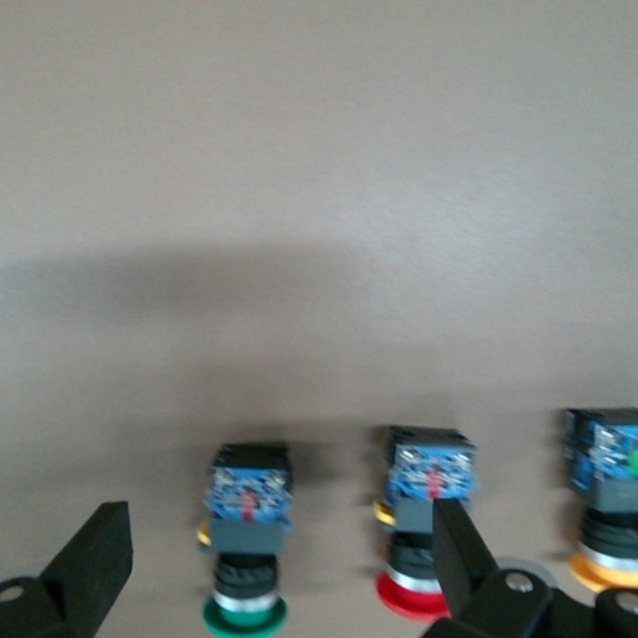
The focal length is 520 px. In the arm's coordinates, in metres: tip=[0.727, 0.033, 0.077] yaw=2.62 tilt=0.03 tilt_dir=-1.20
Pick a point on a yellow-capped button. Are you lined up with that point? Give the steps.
Yellow-capped button: at (621, 505)
Spot straight below the gripper: (294, 432)
Offset right in the image ≈ 0.139 m
Offset up in the image ≈ -0.026 m
Image right, in the arm's axes = (cos(yaw), sin(yaw)) = (cos(2.62), sin(2.62)) = (-0.867, 0.498)
Image up, in the arm's axes = (-sin(yaw), cos(yaw)) = (-0.498, -0.867)
Move = offset right × image right + offset up × image up = 0.139 × (-0.867, 0.498) + (-0.026) × (-0.498, -0.867) = (-0.108, 0.092) m
Target = tip + move = (0.727, 0.033) + (-0.108, 0.092) = (0.619, 0.125) m
Length of the move = √((-0.108)² + 0.092²) = 0.142 m
Lined up (within 0.02 m)? 0.142 ≥ 0.02, so no
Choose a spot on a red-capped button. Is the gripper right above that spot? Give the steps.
Red-capped button: at (419, 533)
Spot straight below the gripper: (294, 432)
Offset right in the image ≈ 0.055 m
Offset up in the image ≈ -0.039 m
Image right, in the arm's axes = (cos(yaw), sin(yaw)) = (cos(2.62), sin(2.62)) = (-0.867, 0.498)
Image up, in the arm's axes = (-sin(yaw), cos(yaw)) = (-0.498, -0.867)
Move = offset right × image right + offset up × image up = 0.055 × (-0.867, 0.498) + (-0.039) × (-0.498, -0.867) = (-0.028, 0.061) m
Target = tip + move = (0.727, 0.033) + (-0.028, 0.061) = (0.699, 0.094) m
Length of the move = √((-0.028)² + 0.061²) = 0.067 m
Lined up (within 0.02 m)? 0.067 ≥ 0.02, so no
